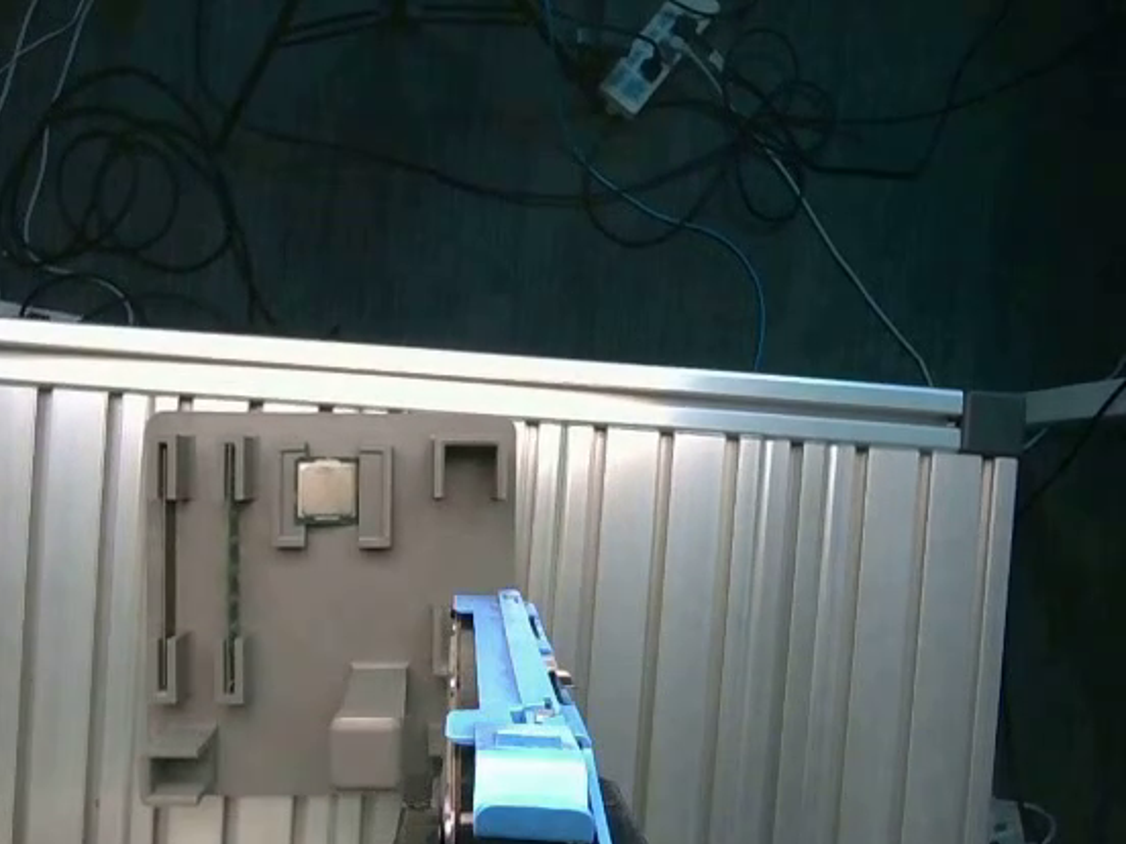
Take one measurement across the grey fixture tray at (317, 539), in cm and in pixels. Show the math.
Actual size ≈ 21.2 cm
Edges: (328, 789), (330, 414)
Apparent size = √((330 − 328)² + (789 − 414)²) = 375 px
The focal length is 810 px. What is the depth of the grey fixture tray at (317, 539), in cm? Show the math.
Depth = focal length × actual size ÷ apparent size = 810 × 21.2 ÷ 375 = 45.8 cm
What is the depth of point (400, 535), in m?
0.453
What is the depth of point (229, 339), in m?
0.454
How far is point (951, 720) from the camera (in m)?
0.477
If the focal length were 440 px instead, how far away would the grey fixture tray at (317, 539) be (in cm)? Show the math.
Depth = focal length × actual size ÷ apparent size = 440 × 21.2 ÷ 375 = 24.9 cm
